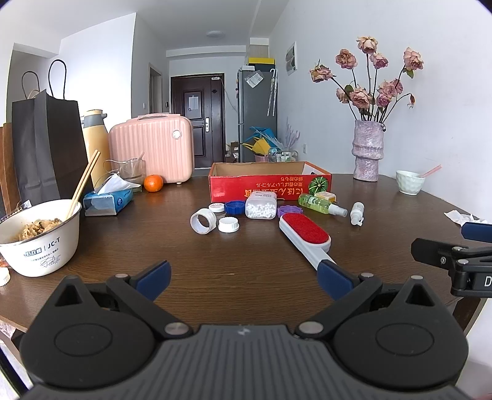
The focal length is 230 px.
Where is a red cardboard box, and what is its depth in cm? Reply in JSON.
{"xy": [231, 181], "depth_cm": 56.8}
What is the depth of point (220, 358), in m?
0.047
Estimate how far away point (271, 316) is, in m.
0.234
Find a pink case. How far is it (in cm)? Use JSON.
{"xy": [164, 136], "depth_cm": 71.3}
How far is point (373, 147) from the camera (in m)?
0.764
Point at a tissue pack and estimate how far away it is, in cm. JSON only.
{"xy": [110, 203], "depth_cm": 50.2}
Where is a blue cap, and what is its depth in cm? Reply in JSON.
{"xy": [236, 207], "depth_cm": 50.2}
